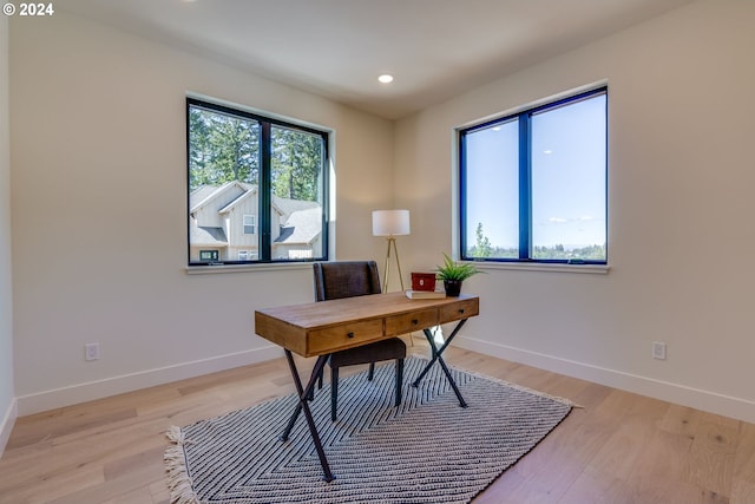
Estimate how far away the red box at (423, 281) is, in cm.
232.8
